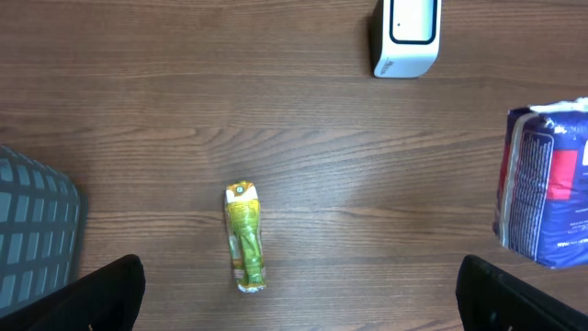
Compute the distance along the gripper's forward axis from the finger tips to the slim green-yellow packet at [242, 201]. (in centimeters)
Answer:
Approx. 25 centimeters.
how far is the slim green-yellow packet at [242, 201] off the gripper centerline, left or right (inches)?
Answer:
Left: 3 inches.
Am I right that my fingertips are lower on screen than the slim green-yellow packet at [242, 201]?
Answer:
Yes.
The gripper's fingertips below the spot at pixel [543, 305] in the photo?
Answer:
No.
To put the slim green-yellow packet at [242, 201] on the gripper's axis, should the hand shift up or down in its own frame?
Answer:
Down.
